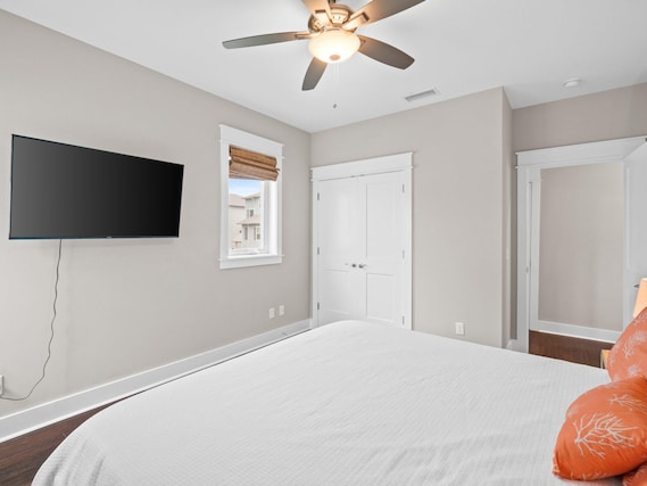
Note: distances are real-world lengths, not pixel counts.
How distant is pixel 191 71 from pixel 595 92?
382 centimetres

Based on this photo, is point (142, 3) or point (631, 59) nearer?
point (142, 3)

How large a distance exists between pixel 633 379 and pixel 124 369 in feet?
10.2

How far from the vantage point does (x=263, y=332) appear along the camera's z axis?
3.91 metres

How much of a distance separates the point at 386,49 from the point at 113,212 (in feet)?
7.24

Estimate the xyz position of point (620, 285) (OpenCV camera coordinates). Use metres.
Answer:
(3.55, 0.50, 4.16)

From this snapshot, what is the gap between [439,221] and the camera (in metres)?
3.65

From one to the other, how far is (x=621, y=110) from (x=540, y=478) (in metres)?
3.75

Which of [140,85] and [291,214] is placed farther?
[291,214]

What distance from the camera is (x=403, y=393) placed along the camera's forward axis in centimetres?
137

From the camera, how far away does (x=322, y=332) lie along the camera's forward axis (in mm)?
2122

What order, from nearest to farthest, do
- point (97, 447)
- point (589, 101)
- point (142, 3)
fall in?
1. point (97, 447)
2. point (142, 3)
3. point (589, 101)

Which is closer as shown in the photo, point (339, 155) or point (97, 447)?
point (97, 447)

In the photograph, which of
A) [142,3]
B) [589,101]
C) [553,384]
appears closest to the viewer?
[553,384]

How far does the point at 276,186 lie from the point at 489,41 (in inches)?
101

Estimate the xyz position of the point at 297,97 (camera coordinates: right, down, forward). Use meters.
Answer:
(-0.27, -1.50, 3.46)

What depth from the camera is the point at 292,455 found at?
0.97m

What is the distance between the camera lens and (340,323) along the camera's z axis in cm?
235

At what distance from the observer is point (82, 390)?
244 centimetres

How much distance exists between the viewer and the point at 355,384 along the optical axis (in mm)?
1446

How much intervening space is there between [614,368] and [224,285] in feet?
10.0

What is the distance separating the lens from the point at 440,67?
2.90m

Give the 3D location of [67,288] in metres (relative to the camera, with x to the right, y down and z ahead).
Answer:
(-1.83, 0.32, 2.36)
